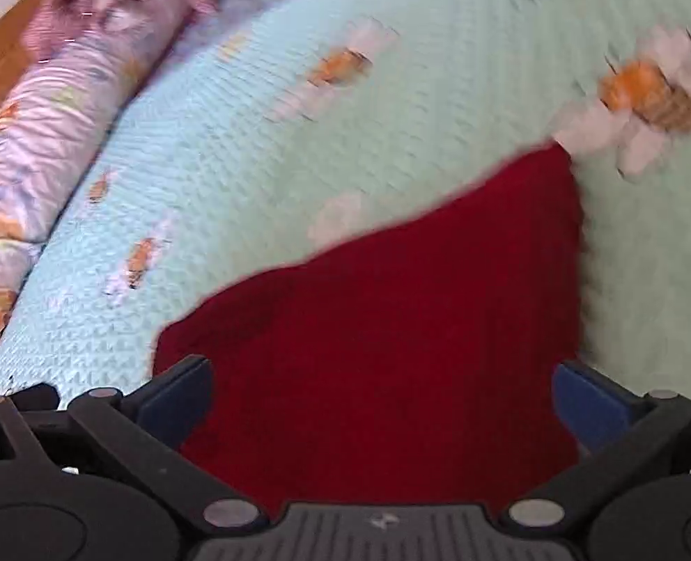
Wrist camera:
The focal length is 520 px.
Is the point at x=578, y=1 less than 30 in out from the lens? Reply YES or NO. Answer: YES
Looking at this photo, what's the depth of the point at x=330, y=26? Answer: Approximately 26.0 in.
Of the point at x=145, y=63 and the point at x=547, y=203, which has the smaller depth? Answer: The point at x=547, y=203 sits closer.
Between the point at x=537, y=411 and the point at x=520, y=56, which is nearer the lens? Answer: The point at x=537, y=411 is nearer.
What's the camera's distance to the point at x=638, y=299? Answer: Maybe 8.7 in.
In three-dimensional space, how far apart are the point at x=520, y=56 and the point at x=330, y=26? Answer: approx 14.5 in
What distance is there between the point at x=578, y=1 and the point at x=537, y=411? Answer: About 14.6 in apart.
